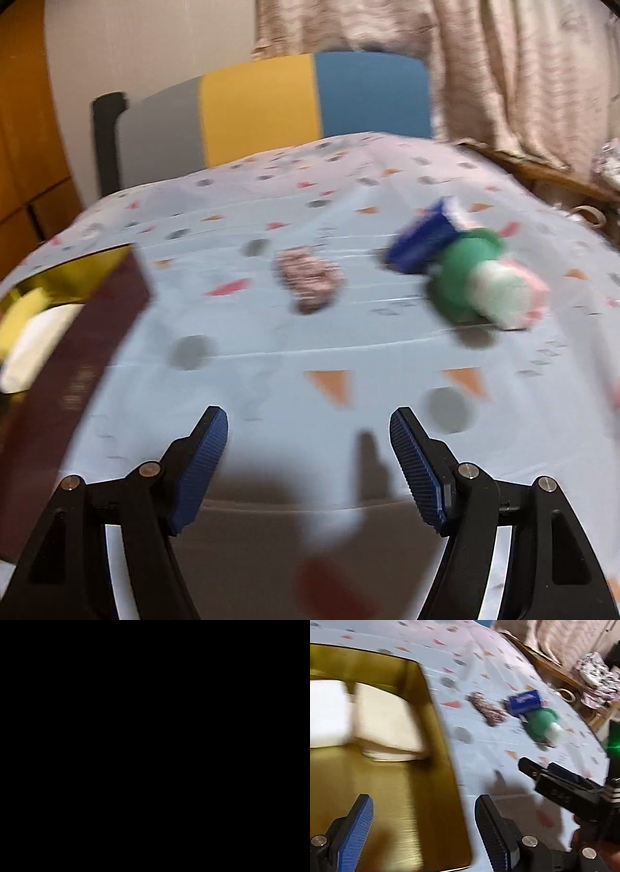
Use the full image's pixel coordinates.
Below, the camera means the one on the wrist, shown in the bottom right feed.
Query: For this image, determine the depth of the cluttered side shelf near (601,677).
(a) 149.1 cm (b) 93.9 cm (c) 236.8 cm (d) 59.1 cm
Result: a
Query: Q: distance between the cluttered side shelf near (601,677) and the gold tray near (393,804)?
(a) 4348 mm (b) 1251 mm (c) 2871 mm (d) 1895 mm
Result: d
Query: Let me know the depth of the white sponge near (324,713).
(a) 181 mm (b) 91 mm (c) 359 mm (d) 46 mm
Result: a
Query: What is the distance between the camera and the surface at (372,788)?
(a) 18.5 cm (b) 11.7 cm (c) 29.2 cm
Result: a
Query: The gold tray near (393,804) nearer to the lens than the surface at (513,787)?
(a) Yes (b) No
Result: a
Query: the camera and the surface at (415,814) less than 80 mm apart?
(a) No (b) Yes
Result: a
